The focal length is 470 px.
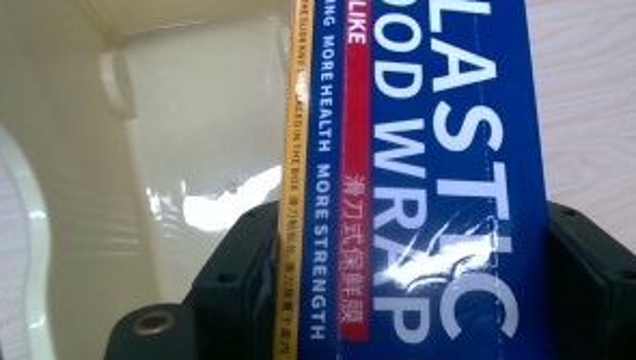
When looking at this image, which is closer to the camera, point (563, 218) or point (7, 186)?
point (563, 218)

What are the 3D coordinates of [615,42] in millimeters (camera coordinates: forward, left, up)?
(430, -286, 133)

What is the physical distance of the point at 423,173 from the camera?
0.09 metres

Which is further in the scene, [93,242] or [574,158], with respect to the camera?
[574,158]

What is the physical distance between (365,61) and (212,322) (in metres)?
0.07

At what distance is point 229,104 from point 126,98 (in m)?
0.08

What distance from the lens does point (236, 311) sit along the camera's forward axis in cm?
7.1

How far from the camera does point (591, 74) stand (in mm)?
422

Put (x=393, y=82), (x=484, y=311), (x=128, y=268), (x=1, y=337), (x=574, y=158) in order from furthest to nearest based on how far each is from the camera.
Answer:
1. (x=574, y=158)
2. (x=1, y=337)
3. (x=128, y=268)
4. (x=393, y=82)
5. (x=484, y=311)

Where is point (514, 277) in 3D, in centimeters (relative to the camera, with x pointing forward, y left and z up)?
(8.5, -3.8, -1.9)

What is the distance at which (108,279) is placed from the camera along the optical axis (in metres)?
0.28

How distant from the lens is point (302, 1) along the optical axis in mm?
116

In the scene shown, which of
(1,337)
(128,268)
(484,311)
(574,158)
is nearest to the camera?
(484,311)

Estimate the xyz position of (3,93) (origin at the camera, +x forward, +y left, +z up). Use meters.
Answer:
(0.227, 0.142, 0.039)

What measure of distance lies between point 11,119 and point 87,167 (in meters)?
0.07

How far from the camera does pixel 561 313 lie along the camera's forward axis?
0.266 ft

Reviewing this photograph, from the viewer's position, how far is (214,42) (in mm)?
401

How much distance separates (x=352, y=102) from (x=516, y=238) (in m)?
0.04

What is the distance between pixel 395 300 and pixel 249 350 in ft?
0.09

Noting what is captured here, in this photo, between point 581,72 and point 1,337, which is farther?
point 581,72

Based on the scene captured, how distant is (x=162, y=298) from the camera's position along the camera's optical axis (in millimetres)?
358

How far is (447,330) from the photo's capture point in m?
0.08
